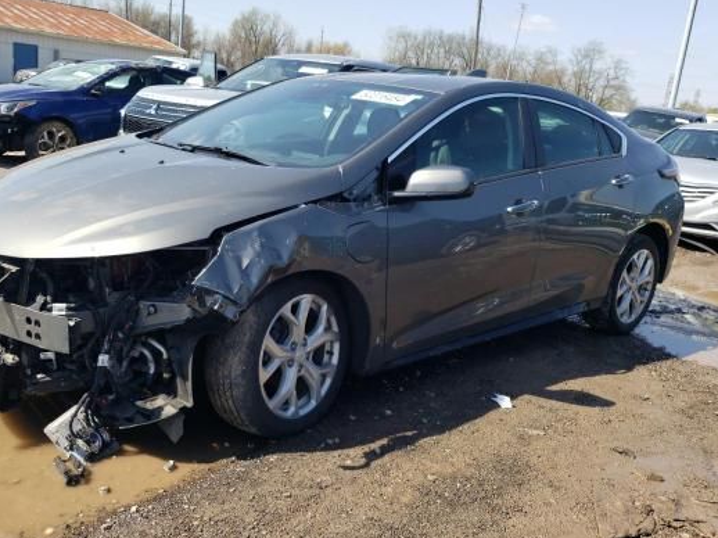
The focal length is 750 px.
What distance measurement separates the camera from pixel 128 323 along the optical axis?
299 cm

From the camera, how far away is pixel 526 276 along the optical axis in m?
4.46

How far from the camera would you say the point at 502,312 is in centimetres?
440

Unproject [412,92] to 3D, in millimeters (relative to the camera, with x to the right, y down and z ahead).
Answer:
(295, -981, 4180)

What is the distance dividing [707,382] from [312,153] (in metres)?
3.16

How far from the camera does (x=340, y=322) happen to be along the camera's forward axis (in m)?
3.50

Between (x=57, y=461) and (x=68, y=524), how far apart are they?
1.29 ft

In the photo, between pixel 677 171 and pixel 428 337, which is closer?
pixel 428 337

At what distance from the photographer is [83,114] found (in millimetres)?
10566

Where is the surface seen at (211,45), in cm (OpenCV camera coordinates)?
(-1431, -2170, 7219)

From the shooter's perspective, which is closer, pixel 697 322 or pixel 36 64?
pixel 697 322

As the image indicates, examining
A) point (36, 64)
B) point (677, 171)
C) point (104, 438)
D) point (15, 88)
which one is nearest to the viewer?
point (104, 438)

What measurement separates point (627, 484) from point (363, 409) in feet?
4.18

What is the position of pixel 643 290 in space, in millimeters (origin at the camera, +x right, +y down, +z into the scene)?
(2138, 161, 5751)

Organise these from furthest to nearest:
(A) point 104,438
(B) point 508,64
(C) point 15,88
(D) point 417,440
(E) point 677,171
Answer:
(B) point 508,64
(C) point 15,88
(E) point 677,171
(D) point 417,440
(A) point 104,438

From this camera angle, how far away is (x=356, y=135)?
3.86 metres

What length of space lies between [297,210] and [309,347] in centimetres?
62

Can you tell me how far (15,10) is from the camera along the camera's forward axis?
120ft

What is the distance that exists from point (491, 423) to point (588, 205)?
1704mm

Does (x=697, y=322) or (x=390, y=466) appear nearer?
(x=390, y=466)

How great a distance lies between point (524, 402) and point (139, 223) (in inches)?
93.2

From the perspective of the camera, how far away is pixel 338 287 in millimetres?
3481

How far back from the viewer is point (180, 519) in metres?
2.79
